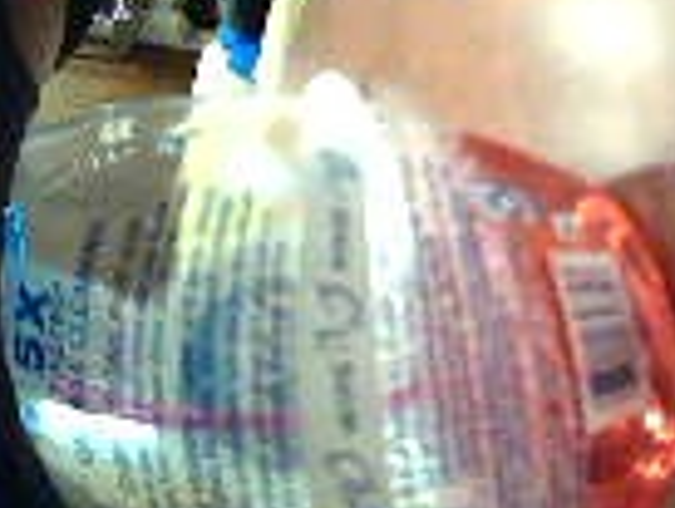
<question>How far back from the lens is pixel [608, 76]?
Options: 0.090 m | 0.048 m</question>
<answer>0.090 m</answer>
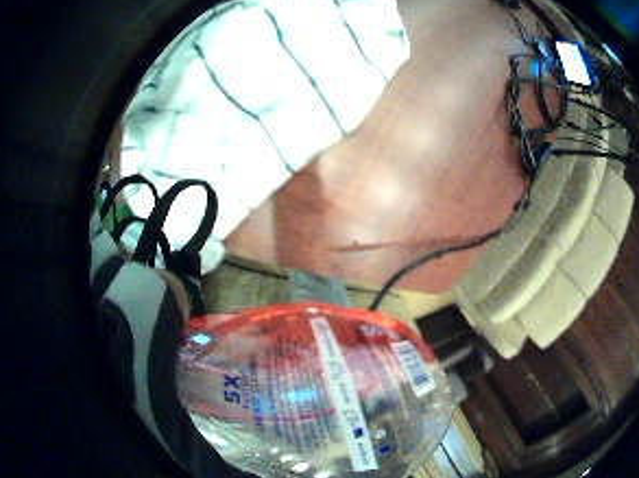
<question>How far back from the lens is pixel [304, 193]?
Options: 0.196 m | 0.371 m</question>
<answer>0.196 m</answer>
